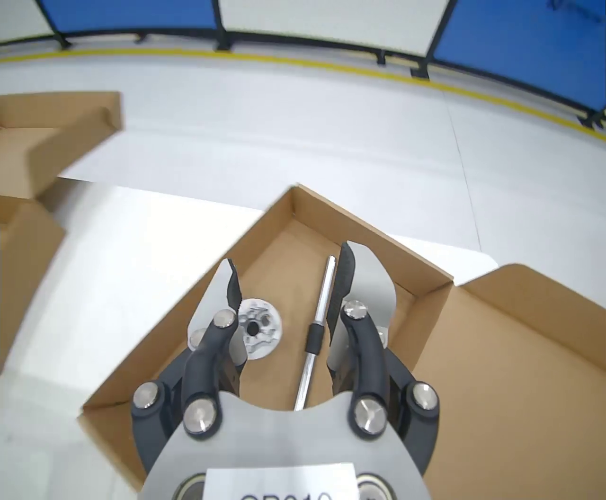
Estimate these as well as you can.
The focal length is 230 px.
What's the z-distance of the round silver disc seen at (x=259, y=328) from the camera, in millimeters? No need to be exact.
Estimated at 211 millimeters.
Give me the depth of the point at (x=108, y=95). Measure in millimeters. No need to be exact.
Estimated at 339 millimeters.
Estimate the distance between the camera and the brown cardboard box seen at (x=279, y=236). Measure in millimeters. No need to be exact.
Roughly 306 millimeters from the viewpoint.
Guess how far the thin metal rod seen at (x=319, y=308) is from the lens. Measure in millimeters. No need to be exact.
Roughly 262 millimeters.
The point at (x=405, y=313) and the point at (x=425, y=412): which of them is farther from the lens?
The point at (x=405, y=313), it's more distant.
Out of the point at (x=115, y=161) and the point at (x=117, y=461), which one is the farther away?
The point at (x=115, y=161), by depth.
